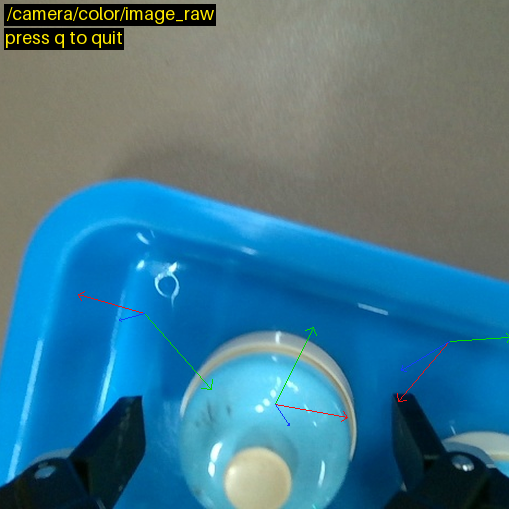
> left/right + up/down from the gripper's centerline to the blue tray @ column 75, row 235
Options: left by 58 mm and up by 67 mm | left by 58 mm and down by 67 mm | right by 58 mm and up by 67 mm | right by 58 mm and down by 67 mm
left by 58 mm and up by 67 mm
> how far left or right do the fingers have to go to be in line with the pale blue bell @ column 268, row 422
right by 3 mm
